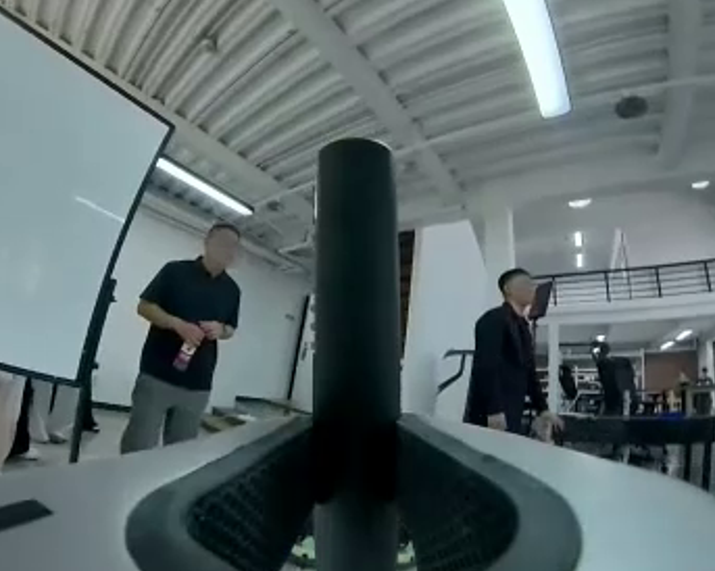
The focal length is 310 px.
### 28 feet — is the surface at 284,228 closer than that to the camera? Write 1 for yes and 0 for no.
1

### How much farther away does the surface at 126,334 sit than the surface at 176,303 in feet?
around 6.1 feet

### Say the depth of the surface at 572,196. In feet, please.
around 7.9 feet

